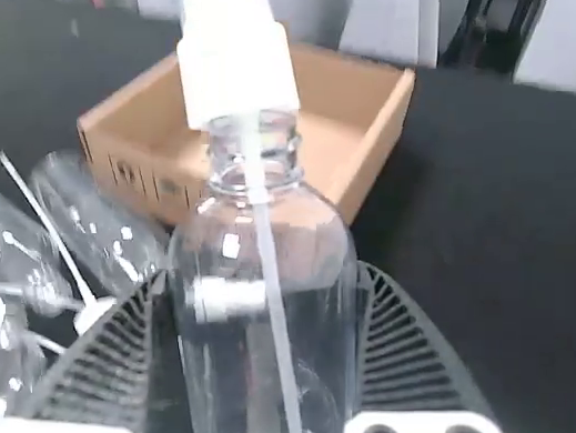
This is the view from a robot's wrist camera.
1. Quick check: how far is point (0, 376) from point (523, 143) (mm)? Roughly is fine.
330 mm
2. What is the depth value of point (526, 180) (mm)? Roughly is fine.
323 mm
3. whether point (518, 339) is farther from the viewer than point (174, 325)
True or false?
true
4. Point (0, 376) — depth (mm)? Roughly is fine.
205 mm
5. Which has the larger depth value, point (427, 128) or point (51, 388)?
point (427, 128)
